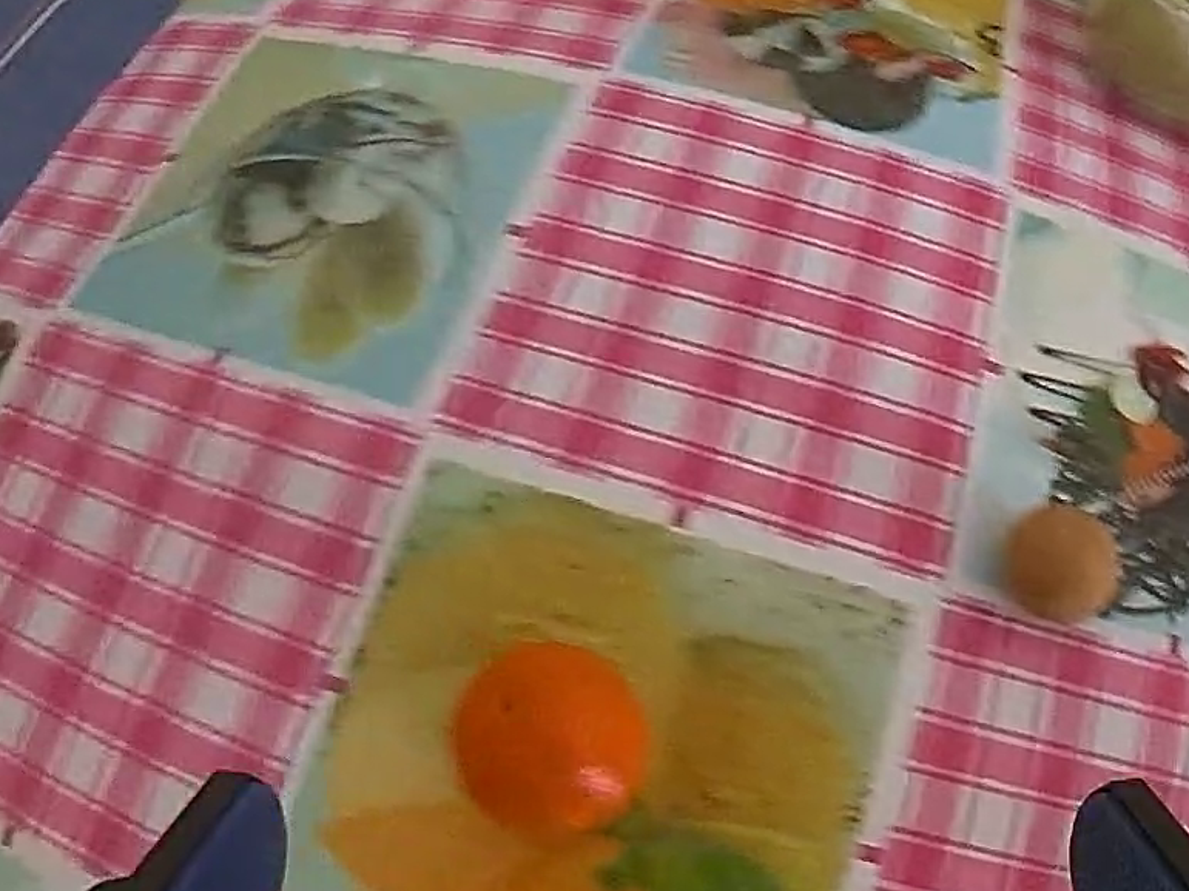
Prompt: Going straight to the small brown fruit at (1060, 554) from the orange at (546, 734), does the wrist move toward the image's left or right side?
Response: right

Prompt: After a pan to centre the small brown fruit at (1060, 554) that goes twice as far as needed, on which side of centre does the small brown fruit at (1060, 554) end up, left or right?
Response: left

